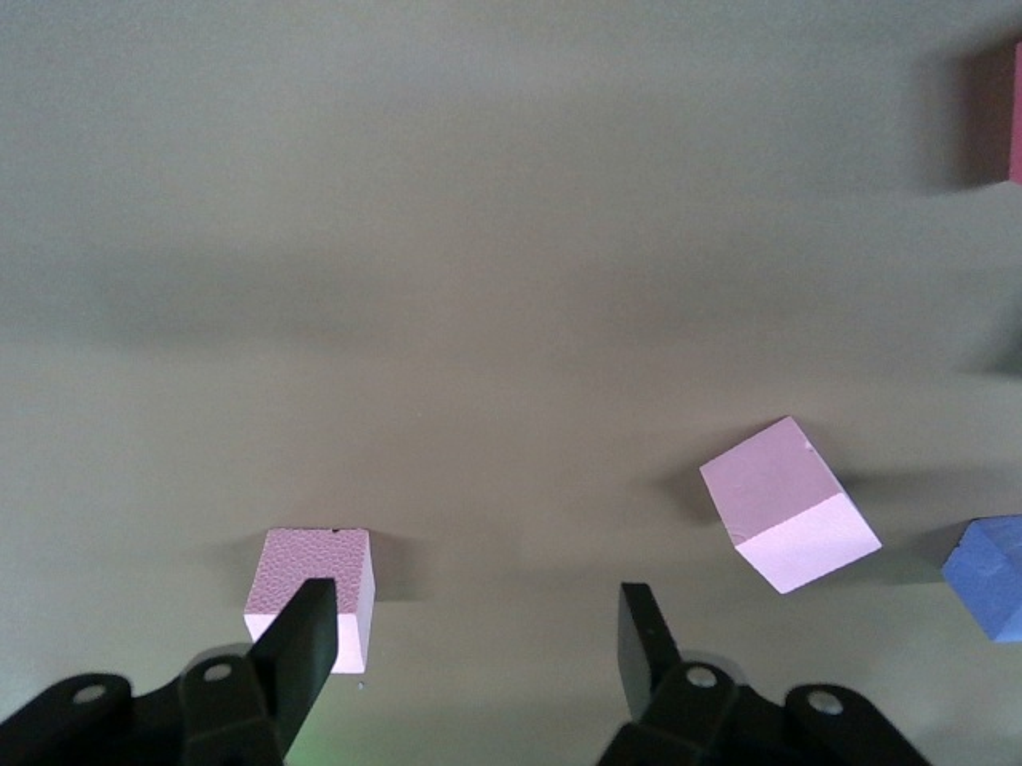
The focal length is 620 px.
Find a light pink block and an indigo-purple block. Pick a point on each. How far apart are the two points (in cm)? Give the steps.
Light pink block: pixel (792, 522), depth: about 31.2 cm
Indigo-purple block: pixel (984, 565), depth: about 41.3 cm
Offset in the image plane: about 18.3 cm
Depth offset = 41.3 - 31.2 = 10.1 cm
Straight-line distance = sqrt(offset in the image plane^2 + depth offset^2) = sqrt(18.3^2 + 10.1^2) = 20.9 cm
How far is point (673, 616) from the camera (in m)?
0.463
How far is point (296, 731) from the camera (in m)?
0.130
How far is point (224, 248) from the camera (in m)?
0.266
